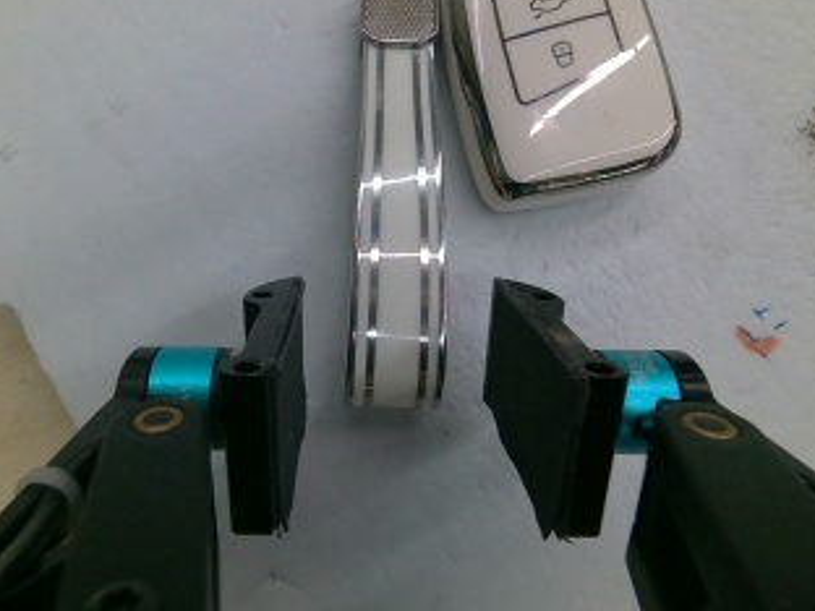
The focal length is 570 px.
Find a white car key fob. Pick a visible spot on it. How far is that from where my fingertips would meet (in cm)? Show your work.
Where the fingertips would meet: at (390, 335), depth ≈ 11.4 cm
White car key fob: at (560, 77), depth ≈ 11.3 cm
Ahead = object depth - fingertip depth = 11.3 - 11.4 = -0.1 cm
Right of the fingertips ≈ 3.4 cm
Down from the fingertips ≈ -5.2 cm
Total distance = √(ahead² + right² + down²) = √((-0.1)² + 3.4² + (-5.2)²) = 6.2 cm
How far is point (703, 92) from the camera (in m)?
0.128
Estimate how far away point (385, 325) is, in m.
0.111
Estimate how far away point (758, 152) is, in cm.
12.7
